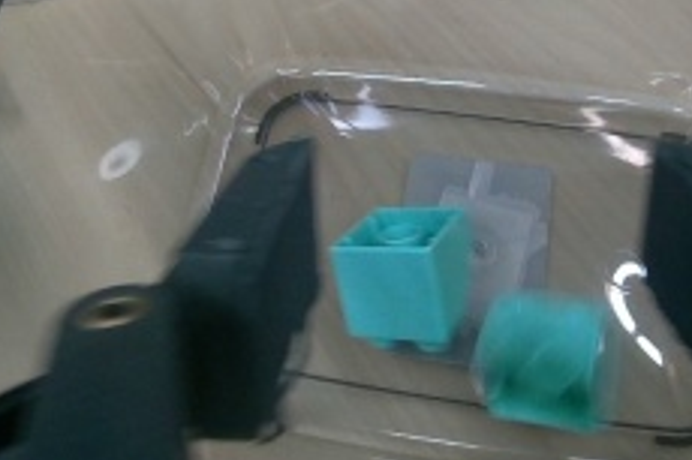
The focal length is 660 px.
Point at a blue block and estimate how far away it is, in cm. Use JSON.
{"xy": [401, 257], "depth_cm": 18.6}
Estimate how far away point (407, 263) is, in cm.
18.6
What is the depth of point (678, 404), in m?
0.203
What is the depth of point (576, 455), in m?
0.200
